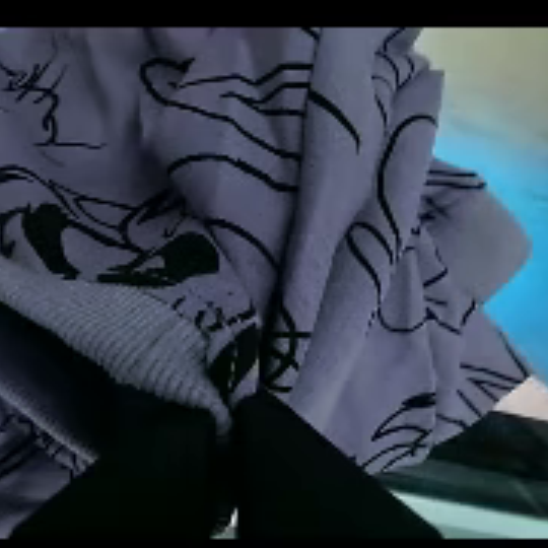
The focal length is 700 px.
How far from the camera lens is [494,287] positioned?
366 millimetres

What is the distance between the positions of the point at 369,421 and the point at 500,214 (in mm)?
122

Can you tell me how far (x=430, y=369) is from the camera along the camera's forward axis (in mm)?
331

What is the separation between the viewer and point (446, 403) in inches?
13.74

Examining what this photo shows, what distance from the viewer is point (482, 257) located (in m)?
0.359

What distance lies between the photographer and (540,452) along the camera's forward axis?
1.333 feet

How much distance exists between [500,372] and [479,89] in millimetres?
143

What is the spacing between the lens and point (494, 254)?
14.23 inches

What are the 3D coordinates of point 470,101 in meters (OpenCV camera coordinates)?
(0.095, -0.083, 0.355)

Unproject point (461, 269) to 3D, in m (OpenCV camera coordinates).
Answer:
(0.092, -0.002, 0.353)

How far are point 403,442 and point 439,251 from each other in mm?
96

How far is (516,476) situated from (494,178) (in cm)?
17.3

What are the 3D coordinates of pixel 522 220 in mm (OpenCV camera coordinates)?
(127, -27, 372)

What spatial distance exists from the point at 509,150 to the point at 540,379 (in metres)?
0.126

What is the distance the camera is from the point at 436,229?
1.153 feet

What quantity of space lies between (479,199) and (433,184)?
24mm

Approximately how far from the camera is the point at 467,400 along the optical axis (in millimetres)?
363

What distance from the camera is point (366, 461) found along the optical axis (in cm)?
34.1
